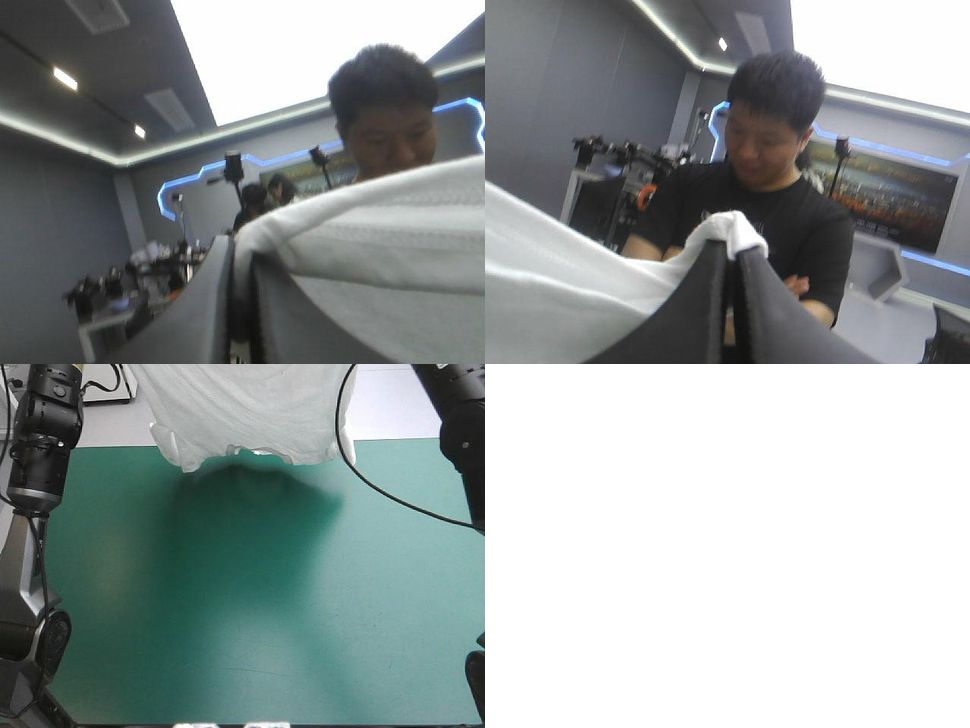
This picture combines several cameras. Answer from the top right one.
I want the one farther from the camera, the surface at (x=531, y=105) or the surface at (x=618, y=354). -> The surface at (x=531, y=105).
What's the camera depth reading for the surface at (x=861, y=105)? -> About 4.54 m.
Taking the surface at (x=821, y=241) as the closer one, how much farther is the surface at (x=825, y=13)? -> About 2.18 m.
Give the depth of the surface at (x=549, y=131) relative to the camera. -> About 3.34 m.
